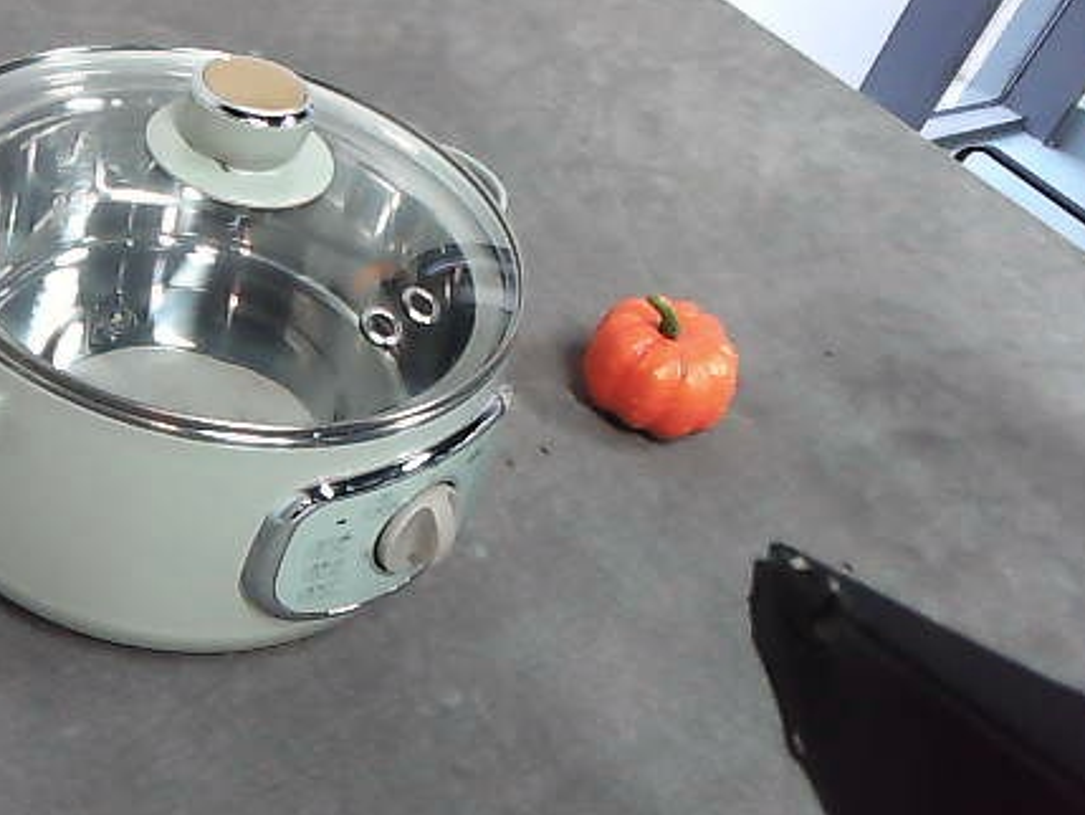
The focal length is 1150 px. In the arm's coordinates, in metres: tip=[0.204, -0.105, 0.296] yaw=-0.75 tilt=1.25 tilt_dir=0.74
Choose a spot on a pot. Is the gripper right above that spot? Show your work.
Pot: at (193, 304)
Spot straight below the gripper: below the picture
Gap right in the picture ≈ -0.031 m
Gap up in the picture ≈ 0.365 m
Picture right, in the arm's axes = (cos(yaw), sin(yaw)) = (cos(-0.75), sin(-0.75)) = (0.732, -0.682)
Picture up, in the arm's axes = (-sin(yaw), cos(yaw)) = (0.682, 0.732)
Move = gap right * picture right + gap up * picture up = -0.031 * (0.732, -0.682) + 0.365 * (0.682, 0.732) = (0.226, 0.288) m
Goal = tip + move = (0.204, -0.105) + (0.226, 0.288) = (0.430, 0.183) m
Distance to move = sqrt(0.226^2 + 0.288^2) = 0.366 m
Lined up (within 0.02 m)? 0.366 >= 0.02, so no
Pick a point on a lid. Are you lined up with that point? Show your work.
Lid: at (198, 241)
Spot straight below the gripper: below the picture
Gap right in the picture ≈ -0.034 m
Gap up in the picture ≈ 0.365 m
Picture right, in the arm's axes = (cos(yaw), sin(yaw)) = (cos(-0.75), sin(-0.75)) = (0.732, -0.682)
Picture up, in the arm's axes = (-sin(yaw), cos(yaw)) = (0.682, 0.732)
Move = gap right * picture right + gap up * picture up = -0.034 * (0.732, -0.682) + 0.365 * (0.682, 0.732) = (0.224, 0.290) m
Goal = tip + move = (0.204, -0.105) + (0.224, 0.290) = (0.428, 0.185) m
Distance to move = sqrt(0.224^2 + 0.290^2) = 0.366 m
Lined up (within 0.02 m)? 0.366 >= 0.02, so no
